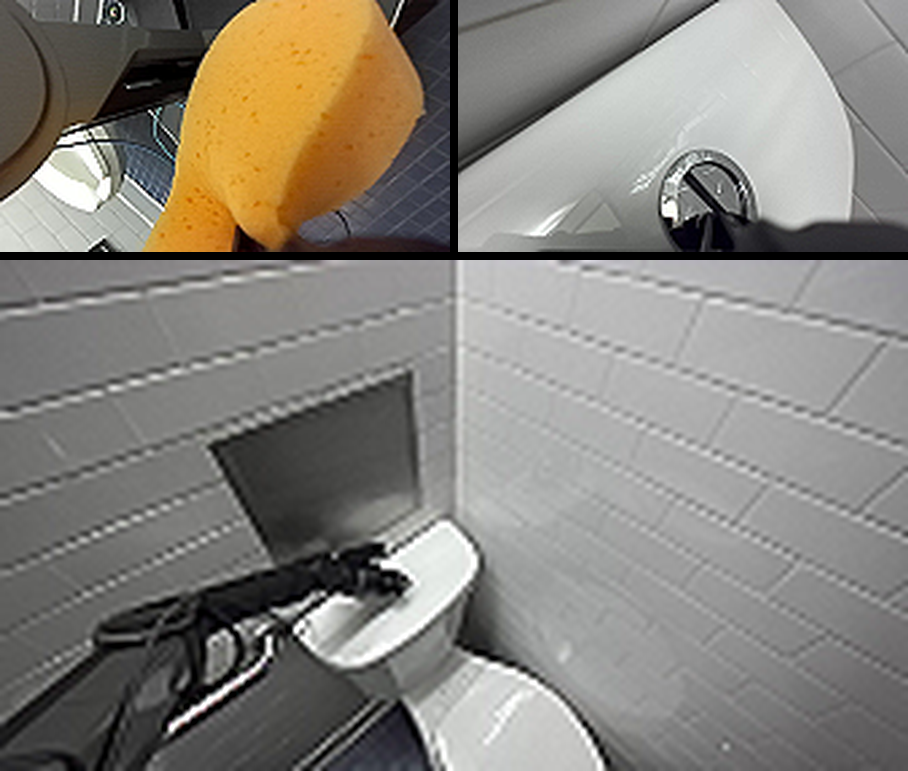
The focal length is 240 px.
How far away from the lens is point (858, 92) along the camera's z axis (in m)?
0.304

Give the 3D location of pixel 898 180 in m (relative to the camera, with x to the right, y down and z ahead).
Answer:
(0.304, 0.067, 0.330)

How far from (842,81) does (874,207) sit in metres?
0.218

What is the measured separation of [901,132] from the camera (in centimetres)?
29.9

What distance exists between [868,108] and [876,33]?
0.095 metres

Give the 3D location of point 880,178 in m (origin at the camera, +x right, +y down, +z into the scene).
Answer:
(0.290, 0.066, 0.345)

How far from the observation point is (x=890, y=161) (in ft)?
1.066

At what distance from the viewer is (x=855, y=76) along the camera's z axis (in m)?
0.296

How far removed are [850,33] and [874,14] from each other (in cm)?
2.6

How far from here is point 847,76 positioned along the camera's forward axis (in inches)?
11.85

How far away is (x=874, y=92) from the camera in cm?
29.3

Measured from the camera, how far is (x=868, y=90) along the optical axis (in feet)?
0.970

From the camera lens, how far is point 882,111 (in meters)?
0.299

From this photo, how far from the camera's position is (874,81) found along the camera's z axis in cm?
28.7

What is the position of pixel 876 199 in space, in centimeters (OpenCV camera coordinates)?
(30.2, 10.3, 36.5)

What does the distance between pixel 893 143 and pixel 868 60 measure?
4.68 inches

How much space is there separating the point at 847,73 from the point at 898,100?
63 mm
